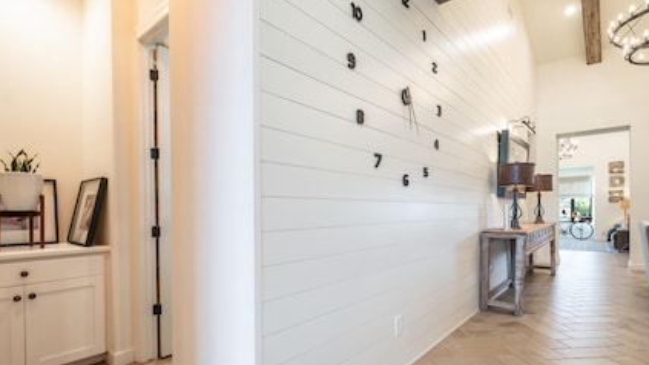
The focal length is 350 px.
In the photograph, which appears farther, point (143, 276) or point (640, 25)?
point (640, 25)

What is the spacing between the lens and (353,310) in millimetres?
1751

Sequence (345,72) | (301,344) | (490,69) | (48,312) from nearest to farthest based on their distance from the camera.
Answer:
1. (301,344)
2. (345,72)
3. (48,312)
4. (490,69)

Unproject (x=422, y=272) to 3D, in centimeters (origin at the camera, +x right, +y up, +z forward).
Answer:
(71, -65, 240)

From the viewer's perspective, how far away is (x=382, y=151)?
203cm

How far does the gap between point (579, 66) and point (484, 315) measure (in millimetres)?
5902

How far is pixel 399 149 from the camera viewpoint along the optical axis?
219 centimetres

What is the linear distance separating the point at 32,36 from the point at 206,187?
2267 millimetres

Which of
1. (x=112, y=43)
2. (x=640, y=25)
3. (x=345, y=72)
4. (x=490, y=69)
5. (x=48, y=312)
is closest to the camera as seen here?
(x=345, y=72)

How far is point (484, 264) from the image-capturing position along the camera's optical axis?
3.41 m

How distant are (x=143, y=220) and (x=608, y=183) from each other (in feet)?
41.2

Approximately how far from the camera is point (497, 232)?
11.0 feet

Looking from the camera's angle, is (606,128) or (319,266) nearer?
(319,266)

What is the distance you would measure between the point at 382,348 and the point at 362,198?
3.01 feet

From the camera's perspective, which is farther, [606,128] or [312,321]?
[606,128]

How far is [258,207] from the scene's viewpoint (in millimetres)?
1341

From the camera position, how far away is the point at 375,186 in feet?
6.40

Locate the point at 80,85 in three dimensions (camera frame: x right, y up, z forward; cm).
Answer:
(-193, 76, 294)

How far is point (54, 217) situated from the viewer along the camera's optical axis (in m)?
2.70

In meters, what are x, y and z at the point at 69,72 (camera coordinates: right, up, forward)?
(-1.98, 0.84, 2.89)

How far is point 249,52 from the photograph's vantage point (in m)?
1.39

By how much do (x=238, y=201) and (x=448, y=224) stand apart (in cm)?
198

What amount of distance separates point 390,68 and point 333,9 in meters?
0.56
